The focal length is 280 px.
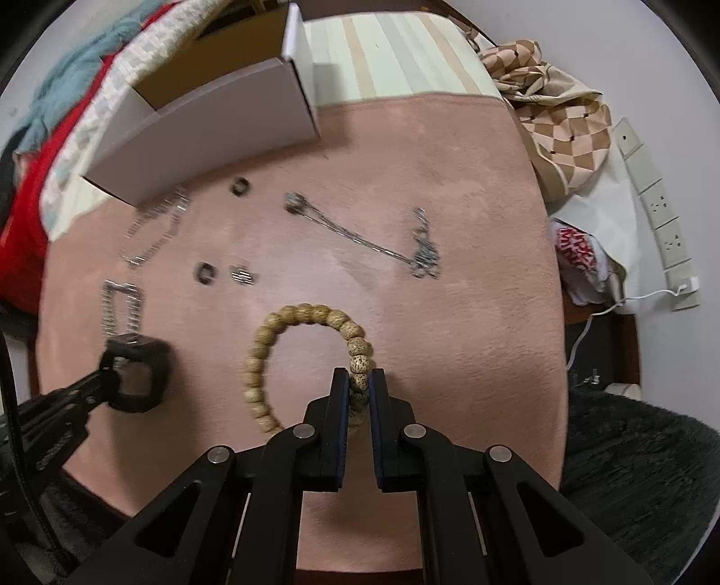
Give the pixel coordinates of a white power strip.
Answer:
[662,216]

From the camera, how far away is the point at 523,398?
0.405 feet

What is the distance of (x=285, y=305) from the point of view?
0.145m

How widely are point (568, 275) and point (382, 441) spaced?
1.968 ft

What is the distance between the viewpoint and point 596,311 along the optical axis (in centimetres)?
48.1

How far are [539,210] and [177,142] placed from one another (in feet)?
0.771

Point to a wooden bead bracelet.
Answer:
[311,313]

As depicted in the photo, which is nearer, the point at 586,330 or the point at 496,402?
the point at 496,402

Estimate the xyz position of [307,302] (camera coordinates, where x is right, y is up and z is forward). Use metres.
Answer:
(-0.027, 0.002, 0.144)

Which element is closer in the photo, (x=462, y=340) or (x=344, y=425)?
(x=344, y=425)

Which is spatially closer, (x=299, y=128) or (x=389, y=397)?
(x=389, y=397)

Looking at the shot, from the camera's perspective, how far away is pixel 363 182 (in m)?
0.152

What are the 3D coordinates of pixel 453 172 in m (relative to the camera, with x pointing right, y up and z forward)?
(0.058, 0.081, 0.147)

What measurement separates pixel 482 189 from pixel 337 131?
0.102 metres

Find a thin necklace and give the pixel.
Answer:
(360,239)

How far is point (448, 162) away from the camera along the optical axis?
0.487 feet

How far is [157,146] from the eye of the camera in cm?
12.3

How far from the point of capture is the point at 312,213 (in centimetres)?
15.2

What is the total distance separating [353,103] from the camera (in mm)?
164

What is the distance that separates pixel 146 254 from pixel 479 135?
25.7cm

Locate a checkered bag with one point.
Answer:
(567, 122)
